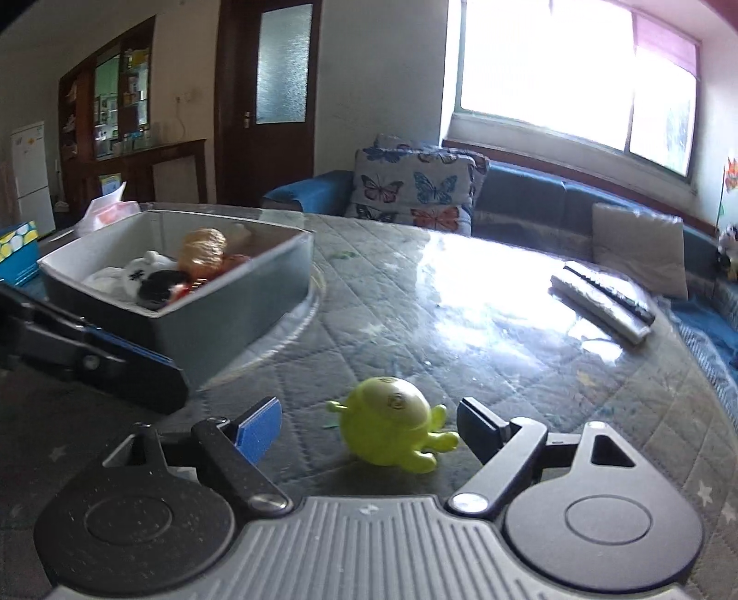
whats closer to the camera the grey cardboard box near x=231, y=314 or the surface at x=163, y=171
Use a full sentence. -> The nearer to the camera, of the grey cardboard box near x=231, y=314 and the surface at x=163, y=171, is the grey cardboard box near x=231, y=314.
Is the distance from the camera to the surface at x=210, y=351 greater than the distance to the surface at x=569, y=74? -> No
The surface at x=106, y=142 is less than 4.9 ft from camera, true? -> No
